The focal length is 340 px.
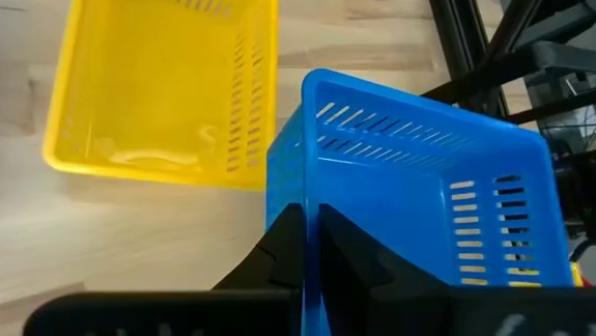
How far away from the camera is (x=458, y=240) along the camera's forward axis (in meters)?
0.198

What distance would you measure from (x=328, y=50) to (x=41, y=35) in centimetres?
22.8

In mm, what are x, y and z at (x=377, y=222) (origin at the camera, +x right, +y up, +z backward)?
(42, -29, -181)

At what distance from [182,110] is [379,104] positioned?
0.504 feet

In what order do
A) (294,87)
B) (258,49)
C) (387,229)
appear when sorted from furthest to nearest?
(294,87) → (258,49) → (387,229)

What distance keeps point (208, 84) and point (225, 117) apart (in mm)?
28

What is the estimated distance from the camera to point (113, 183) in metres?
0.205

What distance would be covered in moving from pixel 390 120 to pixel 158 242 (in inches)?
6.26

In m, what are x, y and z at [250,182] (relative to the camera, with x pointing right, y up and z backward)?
(-0.028, -0.008, -0.200)

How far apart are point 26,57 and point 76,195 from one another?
0.087 metres

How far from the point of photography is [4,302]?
0.167 metres

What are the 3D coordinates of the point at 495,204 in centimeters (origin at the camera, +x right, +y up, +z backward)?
(10.6, -2.0, -18.6)

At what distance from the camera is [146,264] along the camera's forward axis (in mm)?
206

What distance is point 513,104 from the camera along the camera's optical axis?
0.468 m

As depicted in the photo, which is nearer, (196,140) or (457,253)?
(457,253)

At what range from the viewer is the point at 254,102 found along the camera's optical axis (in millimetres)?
229

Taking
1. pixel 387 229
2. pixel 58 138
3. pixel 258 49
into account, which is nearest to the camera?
pixel 58 138

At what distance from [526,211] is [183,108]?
0.215 meters

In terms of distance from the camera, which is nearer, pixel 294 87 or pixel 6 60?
pixel 6 60

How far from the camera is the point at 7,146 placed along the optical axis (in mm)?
179

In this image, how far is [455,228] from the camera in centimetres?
20.1

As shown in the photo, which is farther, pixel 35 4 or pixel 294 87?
pixel 294 87

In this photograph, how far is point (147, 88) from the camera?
0.743 feet
